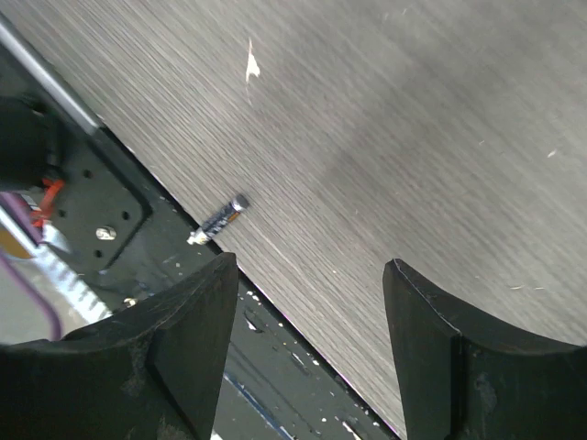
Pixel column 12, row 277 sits 0.34 m from the camera.
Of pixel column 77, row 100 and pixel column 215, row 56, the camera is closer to pixel column 215, row 56.
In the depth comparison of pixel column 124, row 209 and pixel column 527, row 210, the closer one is pixel column 527, row 210.
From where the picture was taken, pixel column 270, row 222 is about 0.25 m away.
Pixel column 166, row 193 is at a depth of 0.27 m.
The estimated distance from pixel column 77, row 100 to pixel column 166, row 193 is 0.09 m.
